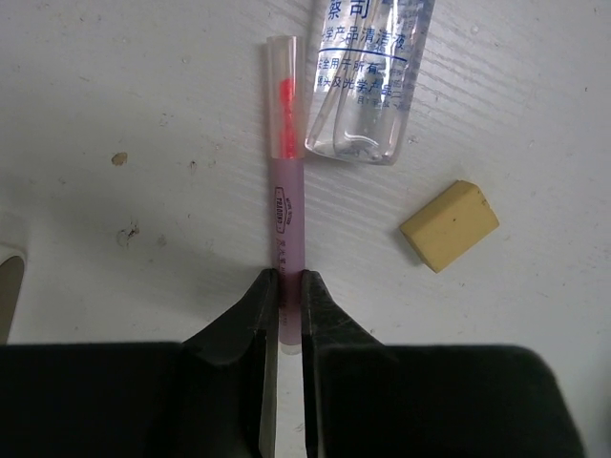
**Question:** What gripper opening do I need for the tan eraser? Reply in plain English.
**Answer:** Approximately 0.033 meters.

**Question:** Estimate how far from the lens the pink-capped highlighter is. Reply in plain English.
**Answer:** Approximately 0.120 meters.

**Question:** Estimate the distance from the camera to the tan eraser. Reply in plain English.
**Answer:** 0.144 meters, roughly.

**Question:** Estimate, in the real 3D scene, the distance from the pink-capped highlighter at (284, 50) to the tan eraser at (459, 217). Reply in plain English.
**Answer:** Looks like 0.088 meters.

